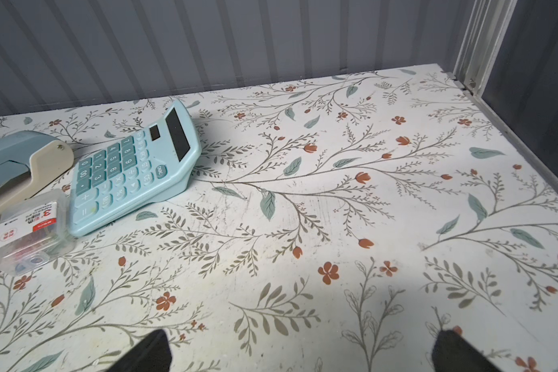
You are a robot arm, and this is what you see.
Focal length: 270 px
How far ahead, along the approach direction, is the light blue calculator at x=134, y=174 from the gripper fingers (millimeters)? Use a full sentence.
The axial distance from the jaws to the light blue calculator at x=134, y=174 is 193 mm.

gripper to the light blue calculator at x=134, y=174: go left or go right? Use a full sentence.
To reach the light blue calculator at x=134, y=174, the hand has to go left.

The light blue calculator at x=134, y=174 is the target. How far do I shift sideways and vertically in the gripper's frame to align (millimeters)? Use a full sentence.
The in-plane displacement from the gripper axis to the light blue calculator at x=134, y=174 amounts to 178 mm to the left and 22 mm down.

